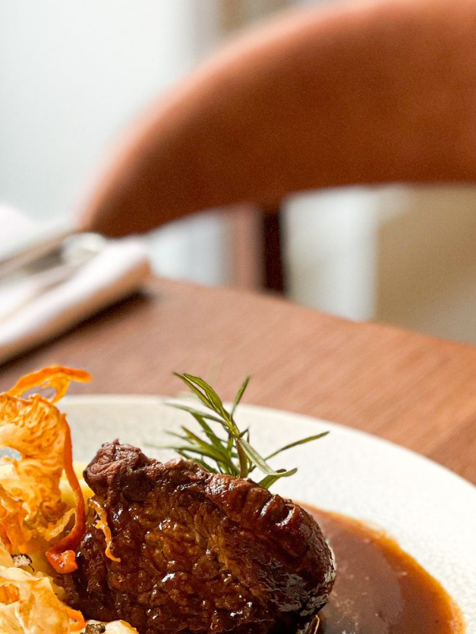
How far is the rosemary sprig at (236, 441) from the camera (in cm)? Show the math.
Opposite edges: (175, 372), (310, 442)
True span ~ 5.8 cm
Span in pixels = sqrt((310 - 175)**2 + (442 - 372)**2) = 152 px
Focal length ~ 2030 px
Distance = focal length * true span / span in pixels = 2030 * 5.8 / 152 = 77.5 cm
